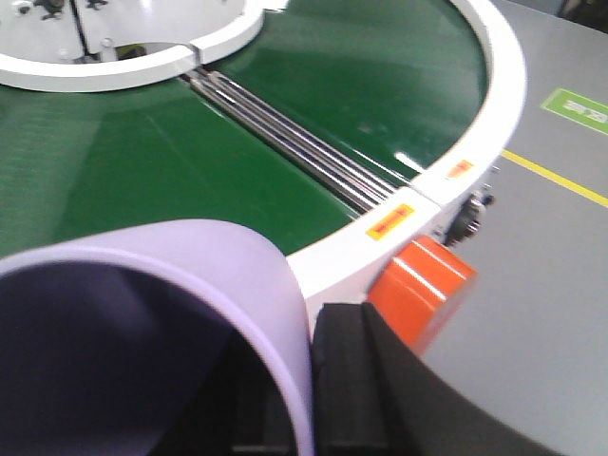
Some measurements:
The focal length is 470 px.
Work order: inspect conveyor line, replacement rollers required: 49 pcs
Q1. Say how much deeper pixel (465, 127) sits than pixel (126, 232). Report lengths in cm.
A1. Around 70.9 cm, I think.

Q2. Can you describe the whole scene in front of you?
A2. A large, pale lilac rounded object with a dark inside fills the near left corner, beside dark gripper parts. Behind it is a green surface crossed by metal bars and bordered by a curved white rim with orange stickers. A red-orange object and a grey floor with a yellow line lie outside the rim.

Q3. In the actual world, pixel (126, 232) is how far from the lilac cup near (190, 256)? Report lengths in cm.
A3. 2.3 cm or so.

Q4. Estimate the camera's range to the lilac cup near (190, 256). Report lengths in cm.
A4. 10.0 cm, roughly.

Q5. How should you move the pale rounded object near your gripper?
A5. Slowly, without bumping the rim

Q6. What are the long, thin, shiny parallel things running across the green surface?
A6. Metal rollers or bars

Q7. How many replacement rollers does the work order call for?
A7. 49 pcs

